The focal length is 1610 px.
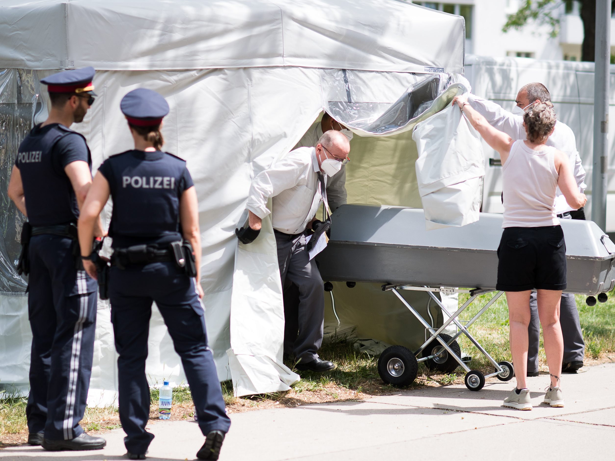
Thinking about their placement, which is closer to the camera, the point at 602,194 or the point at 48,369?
the point at 48,369

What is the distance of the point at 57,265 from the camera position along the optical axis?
8.01m

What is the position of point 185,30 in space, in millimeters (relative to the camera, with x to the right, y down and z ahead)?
(-797, -1306, 10510)

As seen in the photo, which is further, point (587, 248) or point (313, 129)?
point (313, 129)

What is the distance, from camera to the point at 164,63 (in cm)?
1046

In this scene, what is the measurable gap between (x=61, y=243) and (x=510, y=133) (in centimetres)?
395

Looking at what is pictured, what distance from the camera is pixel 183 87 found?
10690 mm

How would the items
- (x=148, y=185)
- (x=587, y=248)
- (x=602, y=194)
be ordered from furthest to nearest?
(x=602, y=194)
(x=587, y=248)
(x=148, y=185)

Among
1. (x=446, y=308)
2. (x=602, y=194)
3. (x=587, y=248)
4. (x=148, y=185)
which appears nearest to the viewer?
(x=148, y=185)

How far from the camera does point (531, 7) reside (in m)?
48.4

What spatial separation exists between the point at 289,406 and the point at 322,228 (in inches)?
57.2

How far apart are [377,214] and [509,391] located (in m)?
1.62

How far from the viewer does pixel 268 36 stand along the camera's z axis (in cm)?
1106

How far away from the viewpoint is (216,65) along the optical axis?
10.8m

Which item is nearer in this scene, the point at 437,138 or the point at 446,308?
the point at 437,138

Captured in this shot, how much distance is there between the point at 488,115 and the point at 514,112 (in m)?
0.83

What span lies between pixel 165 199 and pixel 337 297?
21.8 ft

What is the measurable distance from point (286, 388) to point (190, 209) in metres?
3.20

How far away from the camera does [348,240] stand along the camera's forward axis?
11569 millimetres

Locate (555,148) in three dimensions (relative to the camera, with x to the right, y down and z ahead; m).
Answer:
(1.54, -0.51, 10.01)

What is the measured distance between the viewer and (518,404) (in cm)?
999

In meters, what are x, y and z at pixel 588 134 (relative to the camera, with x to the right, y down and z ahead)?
(3.94, -1.35, 22.62)

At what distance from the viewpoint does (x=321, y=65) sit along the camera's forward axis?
11.6 meters
